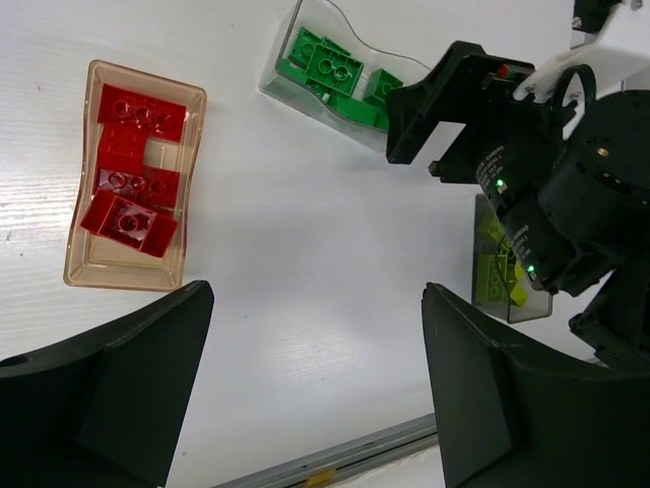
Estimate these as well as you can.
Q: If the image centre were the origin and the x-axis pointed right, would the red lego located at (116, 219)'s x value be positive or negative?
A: negative
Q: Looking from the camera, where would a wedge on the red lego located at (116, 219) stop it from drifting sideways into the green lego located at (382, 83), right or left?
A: right
